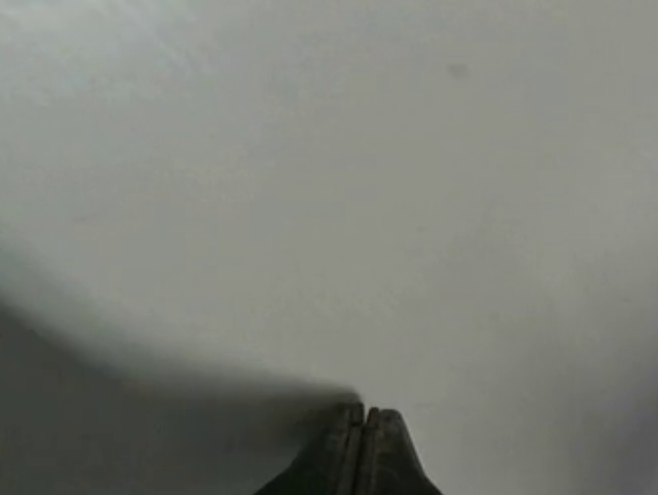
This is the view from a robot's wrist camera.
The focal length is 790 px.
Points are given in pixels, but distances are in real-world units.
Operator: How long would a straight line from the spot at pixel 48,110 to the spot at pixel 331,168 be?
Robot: ~4.3 centimeters
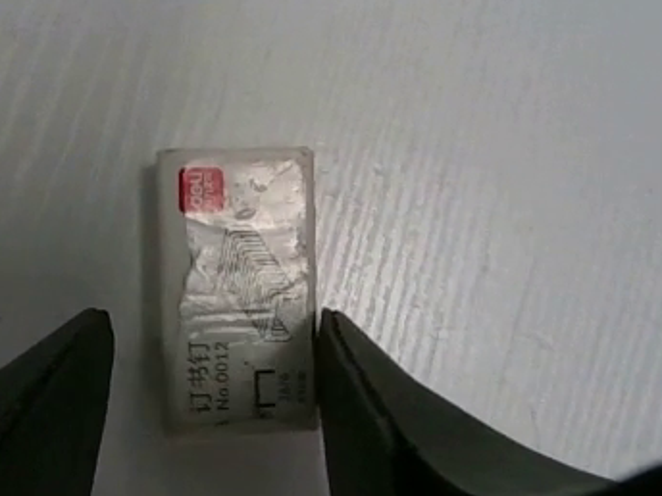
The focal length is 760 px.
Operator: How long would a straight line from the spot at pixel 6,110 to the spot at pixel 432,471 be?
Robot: ~11.9 centimeters
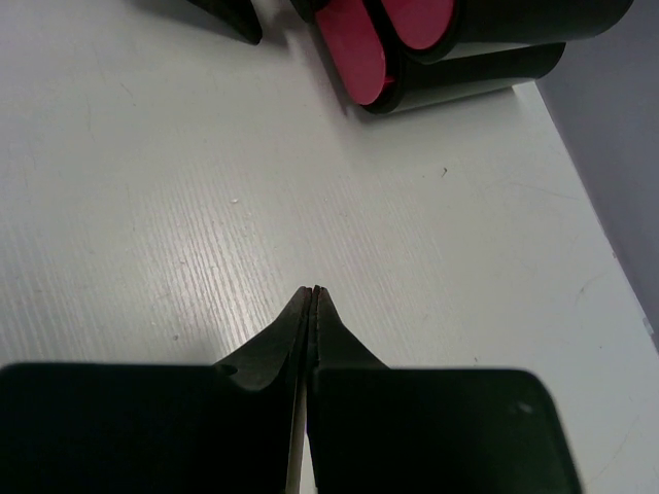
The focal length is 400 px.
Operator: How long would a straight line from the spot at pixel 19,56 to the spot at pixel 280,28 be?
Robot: ~17.1 centimeters
